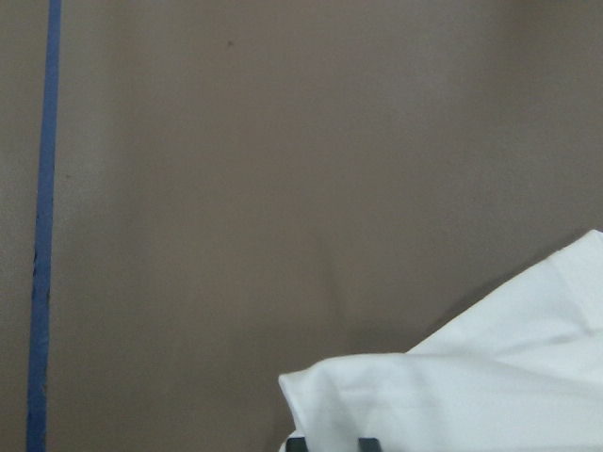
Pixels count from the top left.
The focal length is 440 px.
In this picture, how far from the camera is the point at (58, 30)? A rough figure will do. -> About 30 cm.
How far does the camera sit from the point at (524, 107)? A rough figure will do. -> About 25 cm.
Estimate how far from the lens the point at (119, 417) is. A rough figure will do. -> About 21 cm.
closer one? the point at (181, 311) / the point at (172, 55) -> The point at (181, 311).
